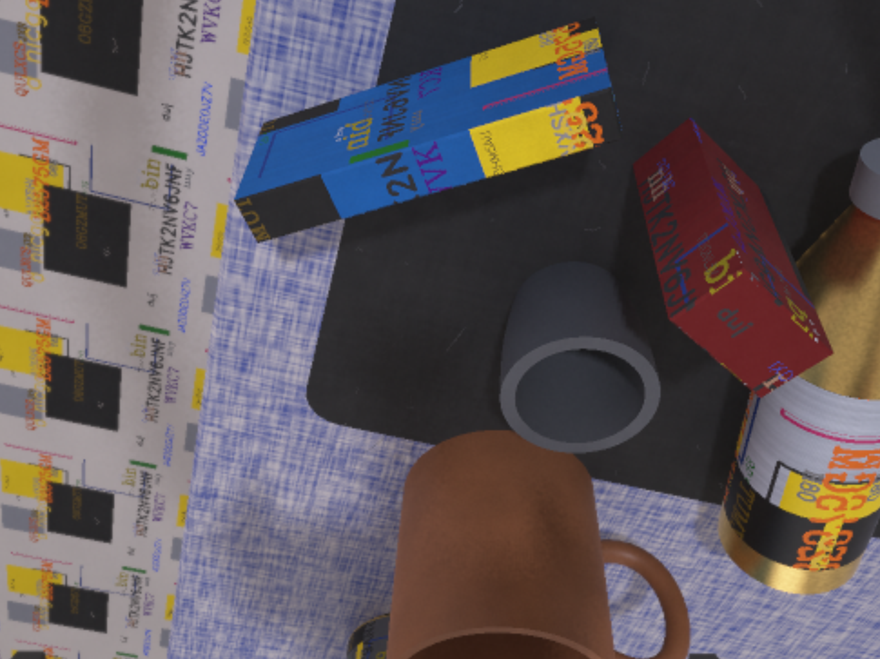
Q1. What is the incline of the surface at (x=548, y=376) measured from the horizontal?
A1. 82 deg

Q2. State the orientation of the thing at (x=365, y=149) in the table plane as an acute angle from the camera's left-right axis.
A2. 19 deg

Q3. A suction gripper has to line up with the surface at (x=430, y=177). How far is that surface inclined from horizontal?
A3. 0 deg

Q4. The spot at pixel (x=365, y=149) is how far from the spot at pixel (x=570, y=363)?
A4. 13 cm

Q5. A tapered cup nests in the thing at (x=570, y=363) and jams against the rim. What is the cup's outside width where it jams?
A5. 4 cm

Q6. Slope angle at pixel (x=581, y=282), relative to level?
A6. 81 deg

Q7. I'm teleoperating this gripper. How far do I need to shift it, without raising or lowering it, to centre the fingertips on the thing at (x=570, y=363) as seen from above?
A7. 10 cm

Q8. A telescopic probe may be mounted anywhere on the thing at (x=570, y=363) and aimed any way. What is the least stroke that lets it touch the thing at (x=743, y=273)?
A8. 3 cm

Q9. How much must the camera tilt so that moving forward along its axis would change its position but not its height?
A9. 51 deg

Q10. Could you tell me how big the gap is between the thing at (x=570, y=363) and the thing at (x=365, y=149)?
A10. 6 cm

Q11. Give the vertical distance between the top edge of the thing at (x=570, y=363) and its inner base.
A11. 4 cm

